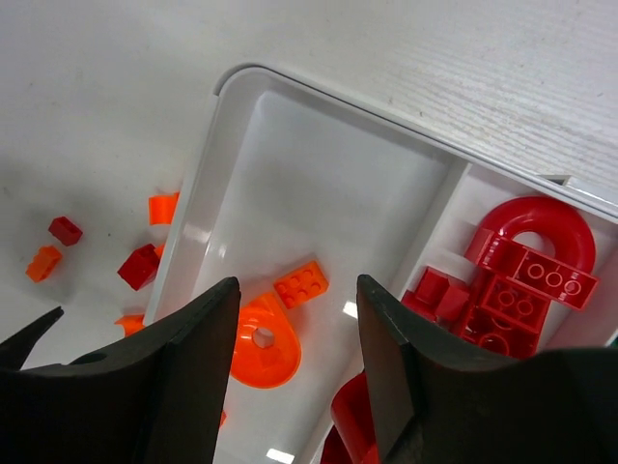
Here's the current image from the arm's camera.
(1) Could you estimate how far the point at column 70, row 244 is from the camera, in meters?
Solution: approx. 0.230 m
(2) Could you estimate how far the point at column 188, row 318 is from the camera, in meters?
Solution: approx. 0.100 m
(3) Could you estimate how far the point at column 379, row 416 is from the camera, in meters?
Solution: approx. 0.099 m
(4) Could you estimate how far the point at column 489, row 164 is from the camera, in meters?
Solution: approx. 0.139 m
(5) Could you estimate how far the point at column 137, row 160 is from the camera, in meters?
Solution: approx. 0.214 m
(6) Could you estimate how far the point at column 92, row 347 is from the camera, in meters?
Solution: approx. 0.252 m
